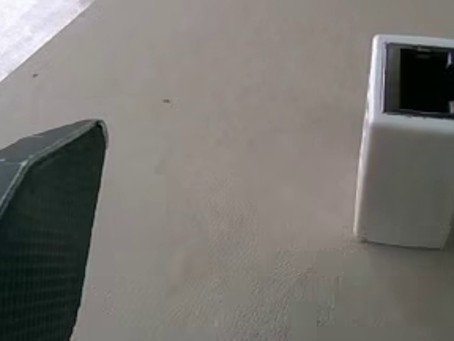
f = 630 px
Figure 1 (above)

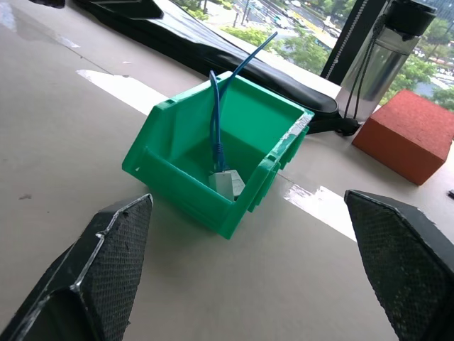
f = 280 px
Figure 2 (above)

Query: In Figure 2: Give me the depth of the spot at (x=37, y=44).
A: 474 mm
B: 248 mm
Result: A: 474 mm
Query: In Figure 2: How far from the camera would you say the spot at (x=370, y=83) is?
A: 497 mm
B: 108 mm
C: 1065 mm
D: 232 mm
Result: A: 497 mm
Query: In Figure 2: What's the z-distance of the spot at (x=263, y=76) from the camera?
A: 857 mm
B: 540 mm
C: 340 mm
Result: B: 540 mm
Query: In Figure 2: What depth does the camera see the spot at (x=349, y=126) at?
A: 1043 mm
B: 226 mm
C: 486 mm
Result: C: 486 mm
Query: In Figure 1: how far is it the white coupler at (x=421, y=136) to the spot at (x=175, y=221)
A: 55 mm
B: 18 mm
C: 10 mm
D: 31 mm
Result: A: 55 mm
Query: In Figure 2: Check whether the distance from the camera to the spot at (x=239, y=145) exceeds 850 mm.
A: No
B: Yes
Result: A: No
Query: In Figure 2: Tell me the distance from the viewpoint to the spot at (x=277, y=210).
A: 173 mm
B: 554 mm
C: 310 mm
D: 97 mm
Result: C: 310 mm
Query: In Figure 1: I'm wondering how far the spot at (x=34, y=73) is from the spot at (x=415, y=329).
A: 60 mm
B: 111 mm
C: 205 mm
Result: B: 111 mm
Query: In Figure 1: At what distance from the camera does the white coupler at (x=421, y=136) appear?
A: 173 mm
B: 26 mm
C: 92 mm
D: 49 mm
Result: C: 92 mm
